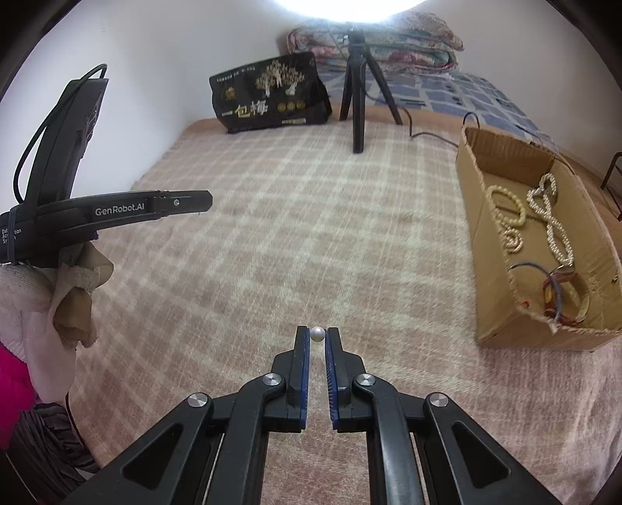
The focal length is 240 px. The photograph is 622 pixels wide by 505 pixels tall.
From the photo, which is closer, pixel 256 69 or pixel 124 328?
pixel 124 328

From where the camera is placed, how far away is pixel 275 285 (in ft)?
0.682

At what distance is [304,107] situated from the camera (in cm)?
36.1

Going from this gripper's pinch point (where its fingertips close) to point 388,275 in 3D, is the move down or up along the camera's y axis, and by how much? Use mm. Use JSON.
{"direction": "up", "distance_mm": 32}

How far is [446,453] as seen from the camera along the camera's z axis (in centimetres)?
3.9

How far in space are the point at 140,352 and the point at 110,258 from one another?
0.676 feet

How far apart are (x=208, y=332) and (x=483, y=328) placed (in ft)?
0.740

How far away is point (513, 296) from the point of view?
3.97 inches

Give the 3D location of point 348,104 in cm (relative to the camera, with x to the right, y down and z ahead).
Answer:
(6.5, -30.3, 35.7)

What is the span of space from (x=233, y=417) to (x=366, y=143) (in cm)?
37.0

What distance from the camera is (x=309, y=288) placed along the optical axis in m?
0.201

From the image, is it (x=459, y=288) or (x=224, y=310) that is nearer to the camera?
(x=459, y=288)

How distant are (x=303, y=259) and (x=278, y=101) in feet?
1.121

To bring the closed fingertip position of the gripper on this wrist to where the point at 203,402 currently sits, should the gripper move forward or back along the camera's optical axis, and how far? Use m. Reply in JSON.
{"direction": "back", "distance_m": 0.070}

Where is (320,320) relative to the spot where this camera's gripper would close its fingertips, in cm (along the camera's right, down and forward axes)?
(0.5, 0.3, 5.4)

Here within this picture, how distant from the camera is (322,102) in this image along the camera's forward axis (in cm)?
35.8

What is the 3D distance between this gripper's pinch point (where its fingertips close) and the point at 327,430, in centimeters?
7.5

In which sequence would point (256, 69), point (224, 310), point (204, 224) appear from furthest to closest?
point (256, 69), point (204, 224), point (224, 310)

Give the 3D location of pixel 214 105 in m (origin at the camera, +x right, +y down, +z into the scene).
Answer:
(-0.208, -0.350, 0.388)

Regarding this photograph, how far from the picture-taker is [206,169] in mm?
360

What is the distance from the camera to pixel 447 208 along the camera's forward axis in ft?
0.739

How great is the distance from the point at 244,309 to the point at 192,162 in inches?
14.21

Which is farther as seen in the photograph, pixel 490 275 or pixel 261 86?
pixel 261 86

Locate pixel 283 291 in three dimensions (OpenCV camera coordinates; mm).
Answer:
(-25, 18, 204)

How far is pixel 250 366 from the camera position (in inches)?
6.76

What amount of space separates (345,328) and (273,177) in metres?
0.225

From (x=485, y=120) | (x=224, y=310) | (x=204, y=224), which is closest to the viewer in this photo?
(x=224, y=310)
